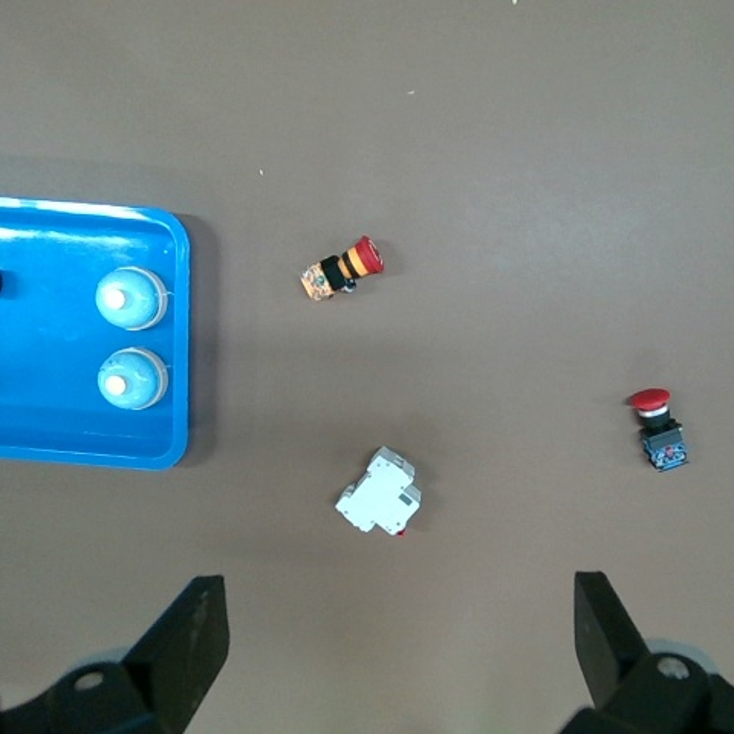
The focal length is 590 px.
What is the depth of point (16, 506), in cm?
65.3
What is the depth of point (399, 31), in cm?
56.2
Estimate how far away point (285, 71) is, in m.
0.570
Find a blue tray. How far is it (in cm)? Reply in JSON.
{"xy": [40, 340], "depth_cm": 62.2}
